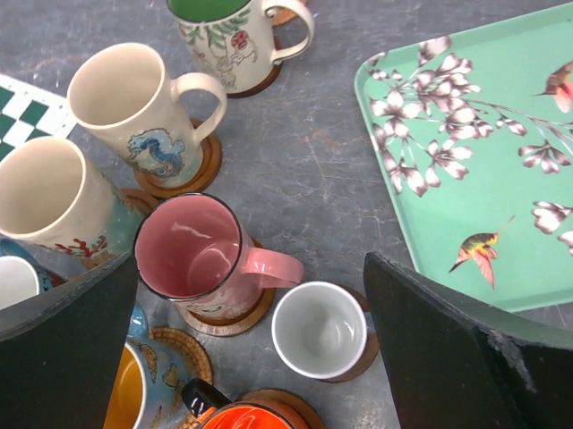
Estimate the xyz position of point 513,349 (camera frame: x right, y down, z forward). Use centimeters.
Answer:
(3.8, 2.3, 6.8)

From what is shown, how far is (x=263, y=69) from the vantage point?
1.517ft

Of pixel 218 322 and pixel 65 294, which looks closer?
pixel 65 294

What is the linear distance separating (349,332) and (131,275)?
0.838ft

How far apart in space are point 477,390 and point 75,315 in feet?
0.302

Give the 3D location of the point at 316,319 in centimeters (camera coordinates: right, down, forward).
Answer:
(2.6, 9.4, 34.8)

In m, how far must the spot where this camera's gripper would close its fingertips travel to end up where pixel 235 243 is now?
0.233

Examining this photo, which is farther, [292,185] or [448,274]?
[292,185]

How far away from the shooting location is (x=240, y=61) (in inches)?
16.86

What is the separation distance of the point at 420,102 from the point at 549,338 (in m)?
0.417

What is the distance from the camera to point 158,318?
39.5 centimetres

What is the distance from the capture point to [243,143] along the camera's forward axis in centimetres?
46.1

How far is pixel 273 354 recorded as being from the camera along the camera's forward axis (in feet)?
1.216

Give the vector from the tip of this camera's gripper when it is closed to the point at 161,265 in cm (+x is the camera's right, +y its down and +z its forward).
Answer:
(-9.4, 2.6, 17.5)

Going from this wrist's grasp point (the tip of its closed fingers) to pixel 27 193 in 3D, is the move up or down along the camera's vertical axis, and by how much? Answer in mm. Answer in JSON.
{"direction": "up", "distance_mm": 37}

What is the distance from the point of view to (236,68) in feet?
1.429

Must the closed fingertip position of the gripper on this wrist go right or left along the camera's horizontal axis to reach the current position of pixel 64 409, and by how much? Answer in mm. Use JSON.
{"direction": "left", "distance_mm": 39}

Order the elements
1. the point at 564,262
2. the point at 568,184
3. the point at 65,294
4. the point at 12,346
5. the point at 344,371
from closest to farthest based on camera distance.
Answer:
the point at 12,346, the point at 65,294, the point at 344,371, the point at 564,262, the point at 568,184

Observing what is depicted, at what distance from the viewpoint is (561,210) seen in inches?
15.23

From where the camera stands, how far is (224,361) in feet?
1.223

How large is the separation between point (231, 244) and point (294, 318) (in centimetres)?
10.4

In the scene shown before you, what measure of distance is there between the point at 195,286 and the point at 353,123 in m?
0.254

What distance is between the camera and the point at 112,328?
4.63 inches

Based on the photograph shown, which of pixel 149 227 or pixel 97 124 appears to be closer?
pixel 149 227

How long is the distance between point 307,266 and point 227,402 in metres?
0.152

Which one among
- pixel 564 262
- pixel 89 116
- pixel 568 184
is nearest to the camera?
pixel 89 116

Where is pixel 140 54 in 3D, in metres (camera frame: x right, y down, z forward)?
(-0.134, -0.147, 0.341)
